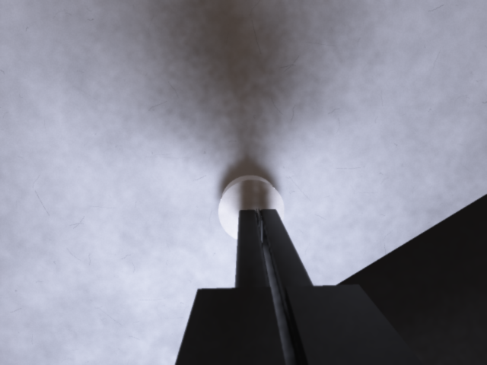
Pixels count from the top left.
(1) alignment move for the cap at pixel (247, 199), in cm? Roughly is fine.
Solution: left: 1cm / up: 1cm
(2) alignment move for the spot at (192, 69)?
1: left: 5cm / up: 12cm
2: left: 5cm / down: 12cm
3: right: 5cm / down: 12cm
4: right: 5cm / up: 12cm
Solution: 1
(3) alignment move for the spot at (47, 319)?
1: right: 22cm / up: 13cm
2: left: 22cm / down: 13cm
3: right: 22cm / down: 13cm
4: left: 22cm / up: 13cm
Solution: 2
